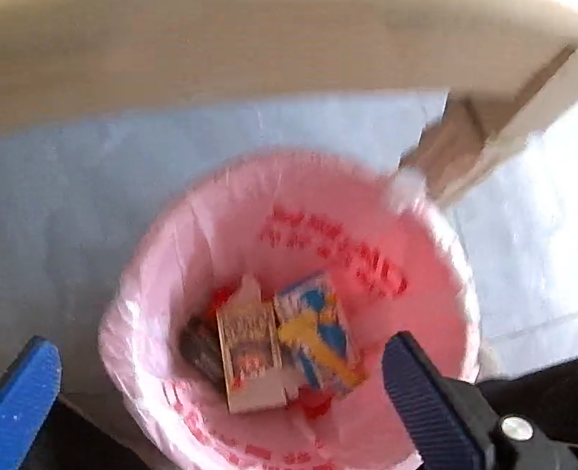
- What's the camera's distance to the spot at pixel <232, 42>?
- About 15.8 centimeters.
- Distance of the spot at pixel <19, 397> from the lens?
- About 8.3 centimeters.
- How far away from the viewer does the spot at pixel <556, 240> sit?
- About 70.8 centimeters.
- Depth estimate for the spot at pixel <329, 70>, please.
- About 18.9 centimeters.
